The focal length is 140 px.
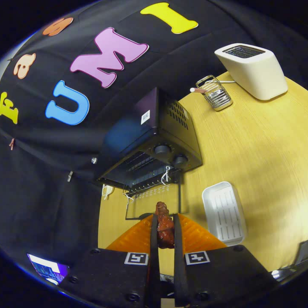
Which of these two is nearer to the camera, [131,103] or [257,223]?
[257,223]

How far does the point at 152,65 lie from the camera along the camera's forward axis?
55.3 cm

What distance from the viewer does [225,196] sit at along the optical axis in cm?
26.5

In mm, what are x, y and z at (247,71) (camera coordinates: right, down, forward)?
(196, -211, 197)

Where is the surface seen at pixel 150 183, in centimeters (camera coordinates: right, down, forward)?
(-1.1, 11.1, 45.7)

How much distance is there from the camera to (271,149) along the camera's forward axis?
240mm

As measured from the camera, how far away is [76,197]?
41.40 inches

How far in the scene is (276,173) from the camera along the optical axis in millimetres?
213

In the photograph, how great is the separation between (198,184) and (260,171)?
0.558ft

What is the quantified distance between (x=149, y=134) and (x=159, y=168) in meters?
0.206

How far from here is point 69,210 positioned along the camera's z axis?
0.984 m

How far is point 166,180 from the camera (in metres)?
0.401

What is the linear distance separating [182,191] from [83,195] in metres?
1.039

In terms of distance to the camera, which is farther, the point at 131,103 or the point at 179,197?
the point at 131,103

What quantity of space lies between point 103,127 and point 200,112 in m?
0.624

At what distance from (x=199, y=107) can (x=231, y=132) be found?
0.211 metres

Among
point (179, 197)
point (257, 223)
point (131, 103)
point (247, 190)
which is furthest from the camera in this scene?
point (131, 103)

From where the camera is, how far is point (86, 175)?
1.101 meters

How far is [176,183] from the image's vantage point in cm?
39.6

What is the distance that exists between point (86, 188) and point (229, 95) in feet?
4.163

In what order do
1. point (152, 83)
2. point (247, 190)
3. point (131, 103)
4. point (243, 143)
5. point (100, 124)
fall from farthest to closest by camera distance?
point (100, 124) > point (131, 103) > point (152, 83) > point (243, 143) > point (247, 190)

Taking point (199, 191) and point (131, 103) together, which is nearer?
point (199, 191)

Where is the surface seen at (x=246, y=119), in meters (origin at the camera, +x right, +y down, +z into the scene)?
(0.260, -0.116, 0.324)
